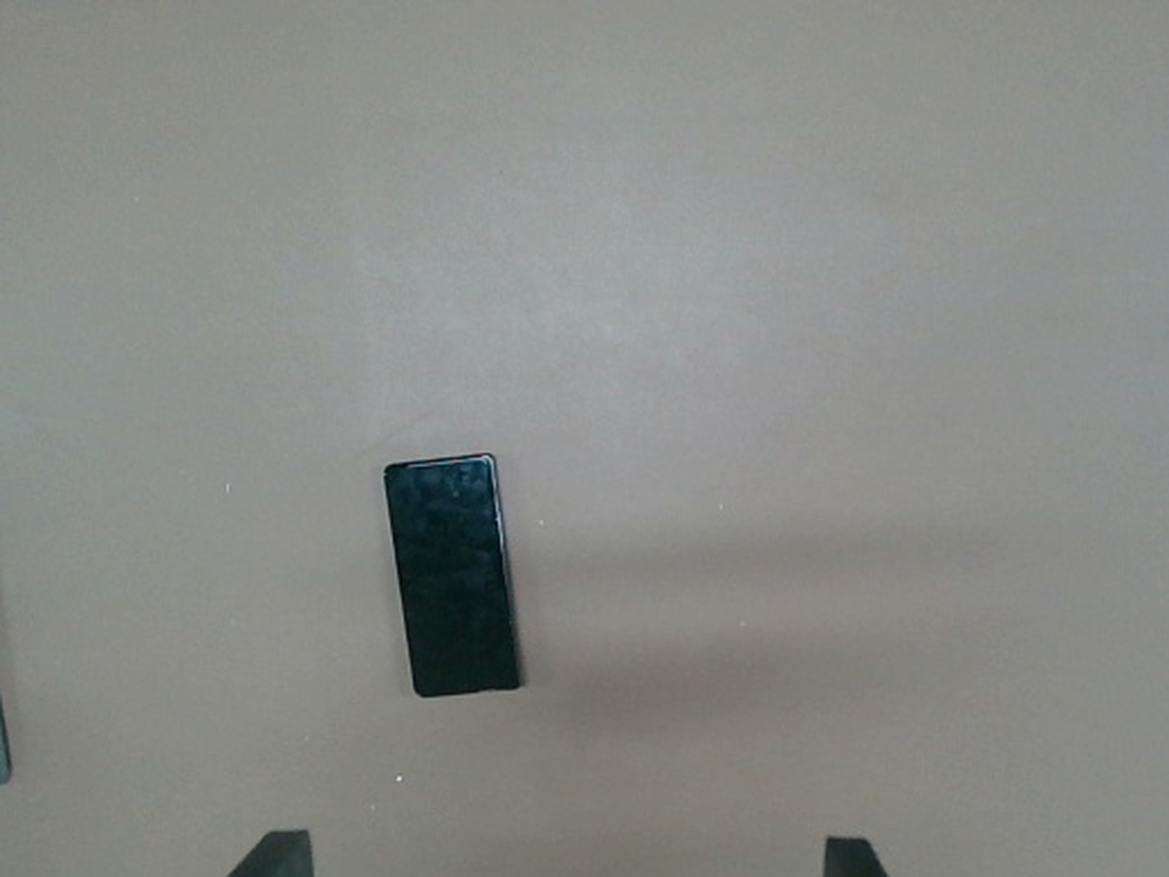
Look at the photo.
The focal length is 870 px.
the phone at 445,517 measured width: 7.3 cm
the phone at 445,517 major axis length: 15.5 cm
distance from camera to the phone at 445,517: 56.4 cm
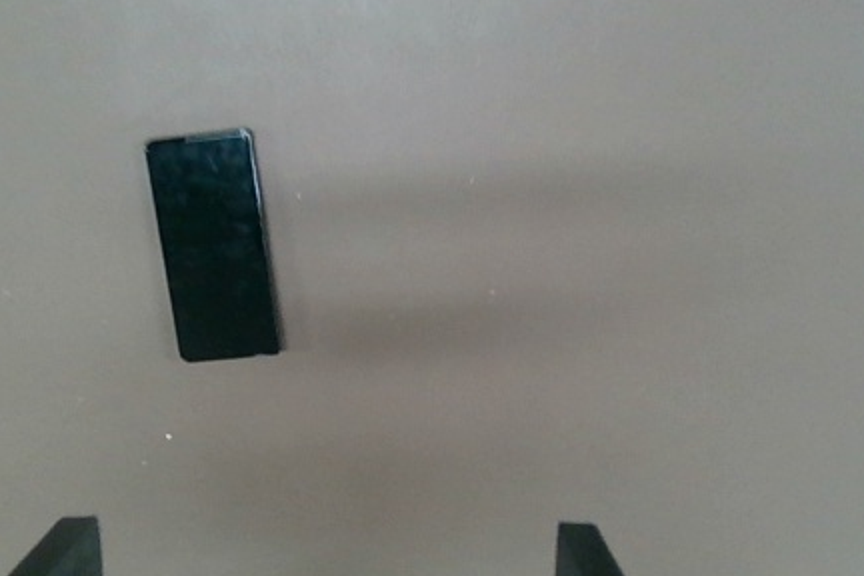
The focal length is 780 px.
distance from camera to the phone at 207,191: 51.6 cm
